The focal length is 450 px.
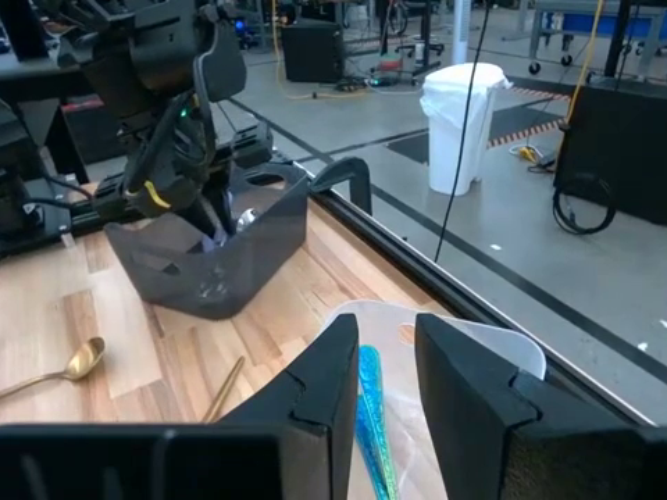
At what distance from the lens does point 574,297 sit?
1.63 meters

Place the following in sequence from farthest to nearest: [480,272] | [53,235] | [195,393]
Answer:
[480,272] → [53,235] → [195,393]

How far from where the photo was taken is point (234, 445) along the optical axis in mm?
35

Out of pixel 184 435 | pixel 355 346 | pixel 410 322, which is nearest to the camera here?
pixel 184 435

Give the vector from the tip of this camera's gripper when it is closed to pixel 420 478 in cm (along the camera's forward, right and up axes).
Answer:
(18.1, 4.2, -13.0)

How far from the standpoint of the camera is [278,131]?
3419 millimetres

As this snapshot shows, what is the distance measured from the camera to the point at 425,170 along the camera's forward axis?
264.6 centimetres

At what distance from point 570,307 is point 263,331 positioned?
1.49 metres

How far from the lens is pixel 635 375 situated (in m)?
1.31

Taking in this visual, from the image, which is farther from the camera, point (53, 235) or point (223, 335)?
point (53, 235)

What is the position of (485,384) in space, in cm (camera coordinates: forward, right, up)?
(7.1, 2.5, -2.2)

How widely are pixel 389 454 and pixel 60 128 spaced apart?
1300 millimetres

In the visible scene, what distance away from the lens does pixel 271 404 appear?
0.06 meters

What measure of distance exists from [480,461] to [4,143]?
60.1 cm

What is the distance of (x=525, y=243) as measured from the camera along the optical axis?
6.402 ft

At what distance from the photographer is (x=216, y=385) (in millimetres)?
371

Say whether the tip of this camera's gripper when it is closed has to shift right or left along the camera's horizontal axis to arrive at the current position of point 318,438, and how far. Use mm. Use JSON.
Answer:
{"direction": "left", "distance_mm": 17}

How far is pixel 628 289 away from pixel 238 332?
1.71 m

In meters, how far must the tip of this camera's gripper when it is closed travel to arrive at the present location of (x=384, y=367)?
0.24

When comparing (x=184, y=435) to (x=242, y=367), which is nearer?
(x=184, y=435)

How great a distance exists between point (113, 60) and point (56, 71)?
665mm

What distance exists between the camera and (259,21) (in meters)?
5.41

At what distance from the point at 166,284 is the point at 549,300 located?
5.019 feet

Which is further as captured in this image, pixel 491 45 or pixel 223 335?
pixel 491 45

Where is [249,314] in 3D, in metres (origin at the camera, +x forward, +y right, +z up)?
(0.443, -0.081, -0.063)

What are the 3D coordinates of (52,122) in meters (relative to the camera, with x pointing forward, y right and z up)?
(1.178, -0.720, 0.326)

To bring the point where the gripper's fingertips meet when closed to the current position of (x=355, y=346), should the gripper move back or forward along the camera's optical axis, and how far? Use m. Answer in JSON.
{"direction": "back", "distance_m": 0.021}
